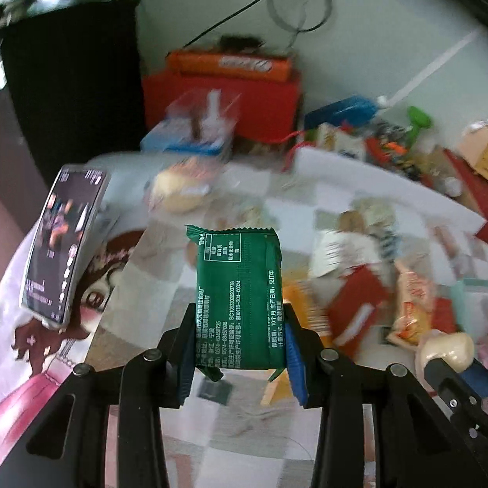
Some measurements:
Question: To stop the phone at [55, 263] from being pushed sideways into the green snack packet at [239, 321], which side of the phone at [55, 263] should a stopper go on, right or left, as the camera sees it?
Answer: right

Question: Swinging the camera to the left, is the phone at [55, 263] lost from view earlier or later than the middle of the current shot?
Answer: later

